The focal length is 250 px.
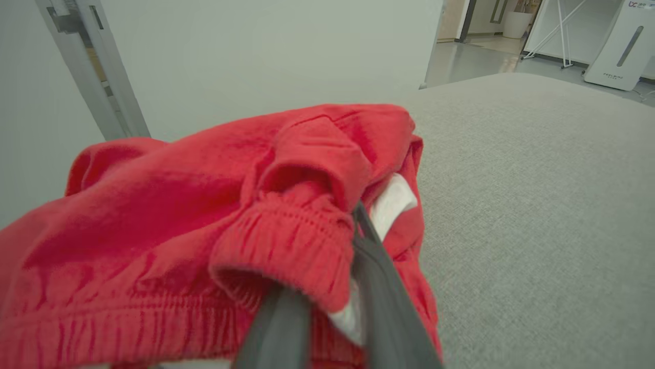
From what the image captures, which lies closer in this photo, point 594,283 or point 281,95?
point 594,283

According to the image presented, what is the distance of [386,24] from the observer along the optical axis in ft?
2.36

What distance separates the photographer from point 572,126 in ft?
1.19

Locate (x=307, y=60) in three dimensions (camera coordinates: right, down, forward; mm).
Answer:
(-48, -317, 638)

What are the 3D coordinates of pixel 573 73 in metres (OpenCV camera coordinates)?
(2.219, -0.996, 2.136)

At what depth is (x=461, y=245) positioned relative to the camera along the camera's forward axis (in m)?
0.18

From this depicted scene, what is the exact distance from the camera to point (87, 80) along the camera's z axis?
0.42 meters

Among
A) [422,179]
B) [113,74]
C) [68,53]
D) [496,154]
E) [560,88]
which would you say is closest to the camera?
[422,179]

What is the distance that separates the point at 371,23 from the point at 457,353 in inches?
30.64

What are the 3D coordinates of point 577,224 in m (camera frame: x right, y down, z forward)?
(0.216, 0.035, 0.207)

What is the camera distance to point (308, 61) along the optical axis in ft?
2.10

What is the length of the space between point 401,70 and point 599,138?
2.033 feet

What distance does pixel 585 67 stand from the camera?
2.25m

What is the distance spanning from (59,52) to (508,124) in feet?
2.32

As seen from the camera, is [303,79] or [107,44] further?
[303,79]

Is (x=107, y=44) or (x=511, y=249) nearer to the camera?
(x=511, y=249)

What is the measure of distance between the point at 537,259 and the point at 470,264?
0.178ft

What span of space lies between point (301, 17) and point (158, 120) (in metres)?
0.39

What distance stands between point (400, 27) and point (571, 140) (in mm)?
607

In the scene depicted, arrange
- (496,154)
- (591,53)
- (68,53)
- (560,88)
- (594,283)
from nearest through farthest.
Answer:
(594,283) → (496,154) → (68,53) → (560,88) → (591,53)

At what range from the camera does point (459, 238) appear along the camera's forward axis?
19.0 centimetres

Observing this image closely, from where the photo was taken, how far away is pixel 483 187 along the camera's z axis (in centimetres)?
24.0

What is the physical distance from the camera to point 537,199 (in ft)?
0.75
